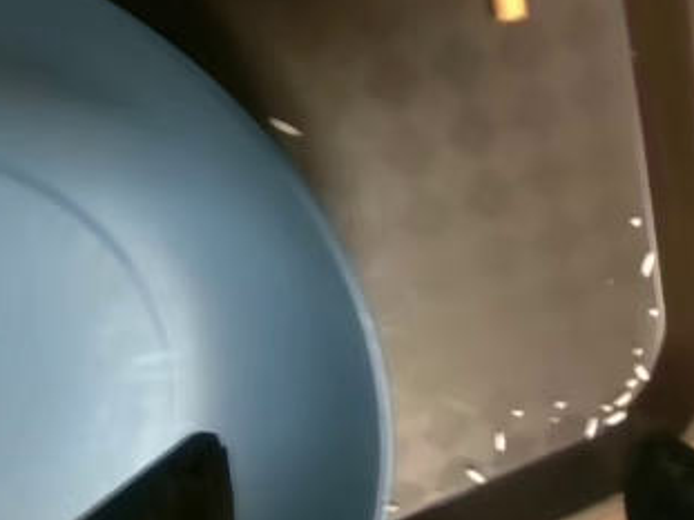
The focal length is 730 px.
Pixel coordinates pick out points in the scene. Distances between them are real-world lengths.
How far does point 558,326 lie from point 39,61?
0.146m

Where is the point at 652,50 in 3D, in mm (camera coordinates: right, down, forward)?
(80, -55, 179)

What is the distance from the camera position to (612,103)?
186 mm

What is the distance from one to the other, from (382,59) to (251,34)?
0.102ft

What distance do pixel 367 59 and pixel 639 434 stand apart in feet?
0.456

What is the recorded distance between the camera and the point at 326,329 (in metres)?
0.151

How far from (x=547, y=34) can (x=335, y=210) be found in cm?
7.0

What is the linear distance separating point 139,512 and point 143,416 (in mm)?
113

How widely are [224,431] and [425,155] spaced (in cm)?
8.4

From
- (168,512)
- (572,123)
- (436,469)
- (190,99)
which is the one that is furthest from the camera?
(436,469)

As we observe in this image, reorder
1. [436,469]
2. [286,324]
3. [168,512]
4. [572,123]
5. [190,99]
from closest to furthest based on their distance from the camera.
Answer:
[168,512]
[190,99]
[286,324]
[572,123]
[436,469]

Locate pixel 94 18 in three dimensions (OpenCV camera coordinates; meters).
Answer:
(-0.045, -0.043, 0.132)

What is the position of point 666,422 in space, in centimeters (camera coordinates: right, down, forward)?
(9.6, 4.9, 21.2)

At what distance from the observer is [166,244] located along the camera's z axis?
171 mm

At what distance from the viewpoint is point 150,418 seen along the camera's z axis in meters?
0.184

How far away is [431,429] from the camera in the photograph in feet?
0.673

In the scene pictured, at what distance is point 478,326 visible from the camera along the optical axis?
0.198m

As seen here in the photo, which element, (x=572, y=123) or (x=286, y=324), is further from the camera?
(x=572, y=123)

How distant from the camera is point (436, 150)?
7.10 inches

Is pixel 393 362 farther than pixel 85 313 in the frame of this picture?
Yes

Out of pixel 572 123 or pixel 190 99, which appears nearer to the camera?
pixel 190 99

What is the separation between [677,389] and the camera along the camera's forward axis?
8.34 inches

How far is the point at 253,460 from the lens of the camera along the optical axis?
178 mm
